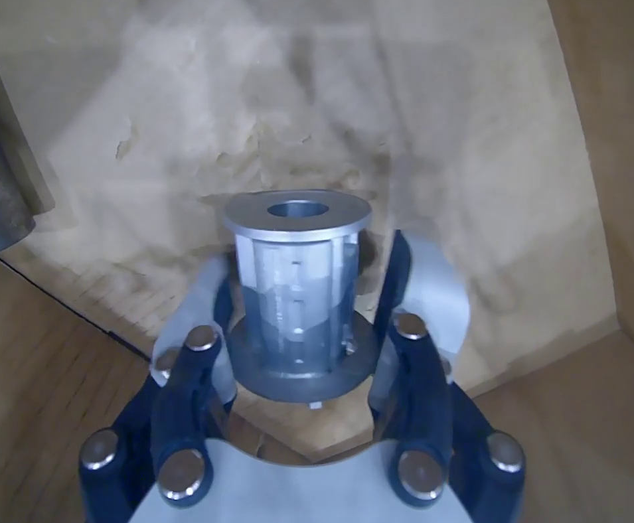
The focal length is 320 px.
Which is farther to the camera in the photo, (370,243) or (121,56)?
(370,243)

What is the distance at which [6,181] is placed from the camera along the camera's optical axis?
0.334 feet

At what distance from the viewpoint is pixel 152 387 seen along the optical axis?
0.083 meters

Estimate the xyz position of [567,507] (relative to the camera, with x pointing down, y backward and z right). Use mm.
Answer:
(105, -133, 107)

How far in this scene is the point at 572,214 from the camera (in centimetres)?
13.5

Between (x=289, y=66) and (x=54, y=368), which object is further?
(x=54, y=368)

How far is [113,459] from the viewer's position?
0.224 feet

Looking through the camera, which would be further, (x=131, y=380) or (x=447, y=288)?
(x=131, y=380)

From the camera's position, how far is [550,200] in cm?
13.1

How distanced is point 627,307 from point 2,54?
0.282 meters

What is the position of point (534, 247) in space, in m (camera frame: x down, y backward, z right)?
(-0.005, -0.144, 0.099)

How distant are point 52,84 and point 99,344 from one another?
117 millimetres

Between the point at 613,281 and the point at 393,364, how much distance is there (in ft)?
0.492

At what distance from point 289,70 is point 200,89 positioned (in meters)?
0.030

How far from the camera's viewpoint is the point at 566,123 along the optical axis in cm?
11.2

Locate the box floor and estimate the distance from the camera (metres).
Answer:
(299, 89), 0.103 metres

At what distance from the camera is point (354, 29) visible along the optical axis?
93 millimetres

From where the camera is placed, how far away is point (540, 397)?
17.3 cm

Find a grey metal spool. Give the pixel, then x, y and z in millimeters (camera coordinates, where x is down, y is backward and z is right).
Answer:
[297, 289], at (9, -89, -6)
